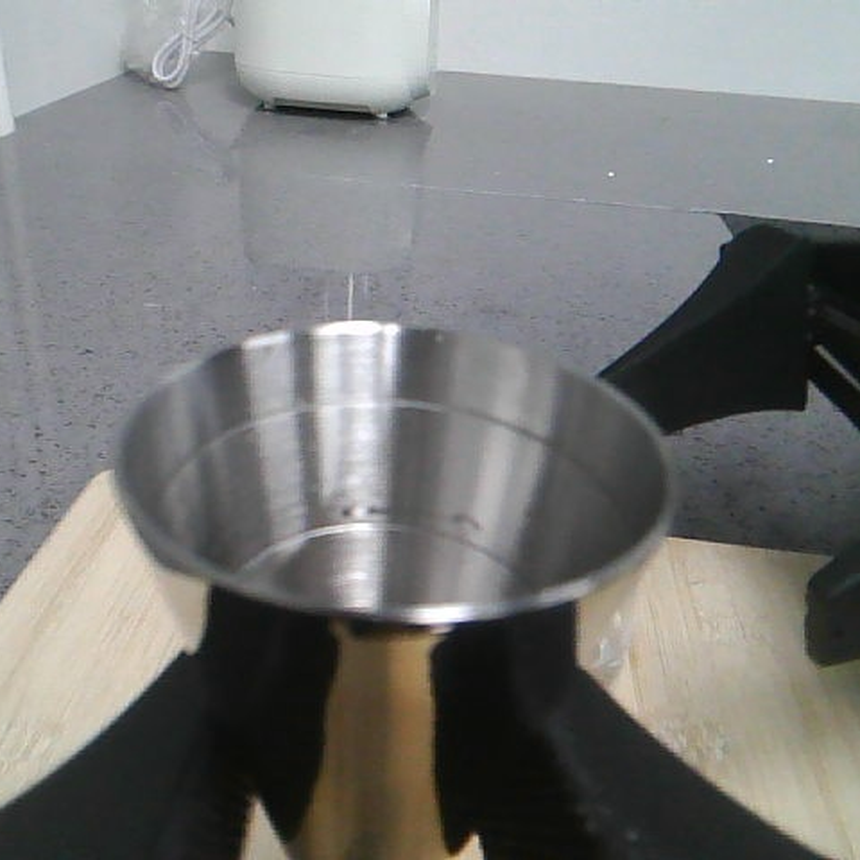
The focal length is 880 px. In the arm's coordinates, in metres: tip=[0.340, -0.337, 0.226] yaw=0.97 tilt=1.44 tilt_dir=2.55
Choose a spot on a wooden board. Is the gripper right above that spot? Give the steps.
Wooden board: at (832, 753)
Going straight down, the gripper lands at: (370, 644)
Error right in the picture: about 0.116 m
Error up in the picture: about 0.065 m (measured in the arm's xy plane; from this camera angle, the point appears below the landing spot)
Picture right, in the arm's axes = (cos(yaw), sin(yaw)) = (cos(0.97), sin(0.97)) = (0.565, 0.825)
Picture up, in the arm's axes = (-sin(yaw), cos(yaw)) = (-0.825, 0.565)
Move = error right * picture right + error up * picture up = 0.116 * (0.565, 0.825) + 0.065 * (-0.825, 0.565) = (0.012, 0.132) m
New position = tip + move = (0.340, -0.337) + (0.012, 0.132) = (0.352, -0.205) m
Length of the move = sqrt(0.012^2 + 0.132^2) = 0.133 m
Lined up (within 0.02 m)? 0.133 >= 0.02, so no
